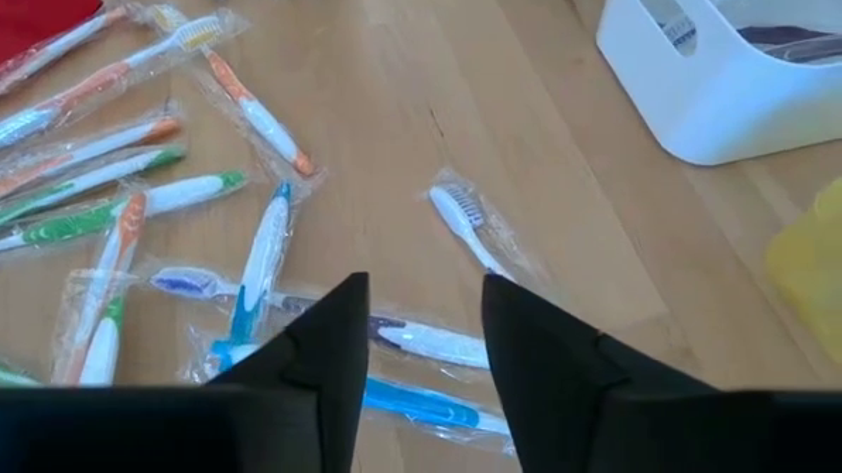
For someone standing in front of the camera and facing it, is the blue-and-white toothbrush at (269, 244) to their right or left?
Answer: Right.
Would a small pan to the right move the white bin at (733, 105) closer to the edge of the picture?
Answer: No.
